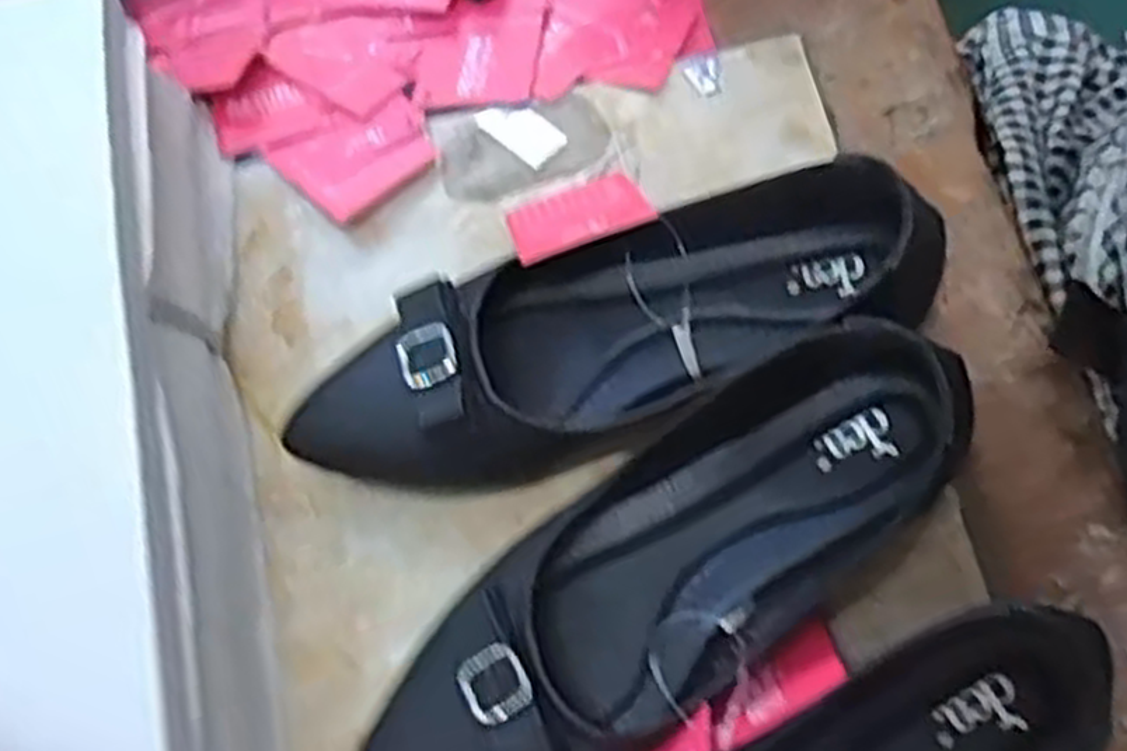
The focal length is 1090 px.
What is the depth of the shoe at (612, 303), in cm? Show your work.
Edges: (283, 444), (944, 240)
Actual span across the line of sight ≈ 25.9 cm
Span in the image = √((944 - 283)² + (444 - 240)²) = 692 px
Distance = focal length × actual span / span in the image = 1090 × 25.9 / 692 = 40.8 cm
